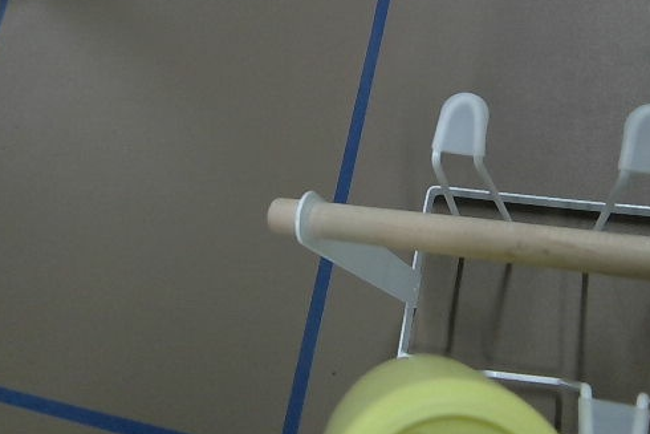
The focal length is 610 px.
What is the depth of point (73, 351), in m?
0.434
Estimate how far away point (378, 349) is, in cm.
36.9
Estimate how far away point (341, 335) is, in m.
0.381
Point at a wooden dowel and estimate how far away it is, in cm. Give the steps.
Location: (560, 247)
Edge pixels: (556, 269), (561, 227)
Size in the image = √((561 - 556)² + (269 - 227)²) = 42 px
Physical size ≈ 1.3 cm
Distance from the camera = focal length × physical size / size in the image = 610 × 1.3 / 42 = 18.9 cm
